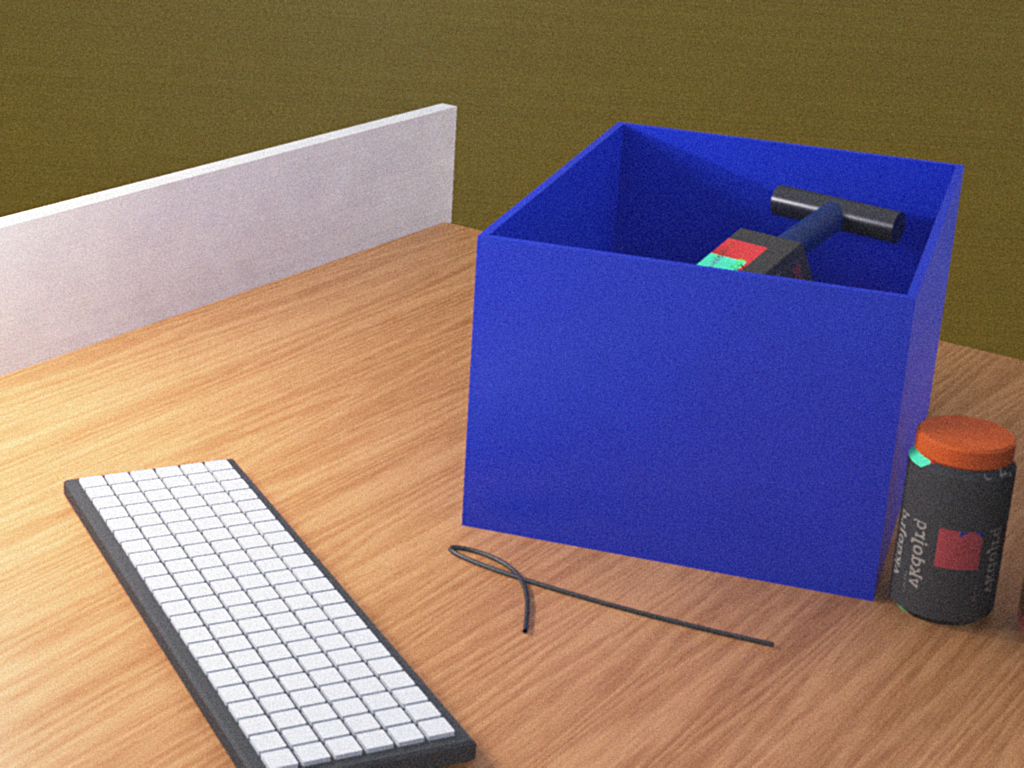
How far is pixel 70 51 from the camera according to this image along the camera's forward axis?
375.2 centimetres

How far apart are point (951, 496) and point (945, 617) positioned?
8.8 centimetres

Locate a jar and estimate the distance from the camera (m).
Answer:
[953, 519], 1.252 m

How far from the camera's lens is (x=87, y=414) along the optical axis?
154.4 centimetres

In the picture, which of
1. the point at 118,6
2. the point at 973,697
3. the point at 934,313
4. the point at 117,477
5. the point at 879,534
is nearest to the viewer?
the point at 973,697

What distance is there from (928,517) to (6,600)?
23.97 inches

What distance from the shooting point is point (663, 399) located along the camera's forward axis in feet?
4.295

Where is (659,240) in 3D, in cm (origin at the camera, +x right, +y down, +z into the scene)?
(13.1, -12.8, 168.8)

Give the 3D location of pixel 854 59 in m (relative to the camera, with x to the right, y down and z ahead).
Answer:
(0.667, -0.632, 3.697)

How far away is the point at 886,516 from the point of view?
1.304 meters

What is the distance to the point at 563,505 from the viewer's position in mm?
1358

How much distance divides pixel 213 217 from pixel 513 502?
568 millimetres

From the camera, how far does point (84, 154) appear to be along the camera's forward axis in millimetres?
3824

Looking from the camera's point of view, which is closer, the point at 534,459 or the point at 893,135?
the point at 534,459

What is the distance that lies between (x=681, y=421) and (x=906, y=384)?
6.07 inches

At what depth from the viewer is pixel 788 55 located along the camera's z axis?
3699 mm

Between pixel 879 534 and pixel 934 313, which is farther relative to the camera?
pixel 934 313

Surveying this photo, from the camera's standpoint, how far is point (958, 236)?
3.813 meters
